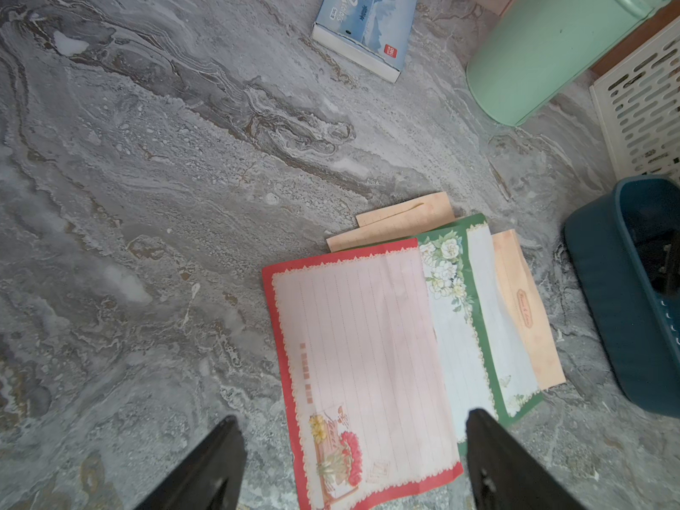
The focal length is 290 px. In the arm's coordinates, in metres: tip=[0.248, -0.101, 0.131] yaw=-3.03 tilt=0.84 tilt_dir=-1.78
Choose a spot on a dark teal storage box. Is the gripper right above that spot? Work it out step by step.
Dark teal storage box: at (672, 378)
Spot straight below the gripper: (297, 390)
Gap right in the picture ≈ 0.326 m
Gap up in the picture ≈ 0.005 m
Picture right, in the arm's axes = (cos(yaw), sin(yaw)) = (cos(-3.03), sin(-3.03)) = (-0.994, -0.111)
Picture up, in the arm's axes = (-sin(yaw), cos(yaw)) = (0.111, -0.994)
Move = gap right × picture right + gap up × picture up = 0.326 × (-0.994, -0.111) + 0.005 × (0.111, -0.994) = (-0.323, -0.041) m
Goal = tip + move = (0.248, -0.101) + (-0.323, -0.041) = (-0.075, -0.142) m
Distance to move = √((-0.323)² + (-0.041)²) = 0.326 m
Lined up (within 0.02 m)? 0.326 ≥ 0.02, so no
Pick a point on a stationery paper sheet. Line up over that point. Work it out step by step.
Stationery paper sheet: at (372, 434)
Spot straight below the gripper: (297, 390)
Gap right in the picture ≈ 0.057 m
Gap up in the picture ≈ -0.031 m
Picture right, in the arm's axes = (cos(yaw), sin(yaw)) = (cos(-3.03), sin(-3.03)) = (-0.994, -0.111)
Picture up, in the arm's axes = (-sin(yaw), cos(yaw)) = (0.111, -0.994)
Move = gap right × picture right + gap up × picture up = 0.057 × (-0.994, -0.111) + (-0.031) × (0.111, -0.994) = (-0.060, 0.024) m
Goal = tip + move = (0.248, -0.101) + (-0.060, 0.024) = (0.188, -0.077) m
Distance to move = √((-0.060)² + 0.024²) = 0.065 m
Lined up already (within 0.02 m)? 0.065 ≥ 0.02, so no
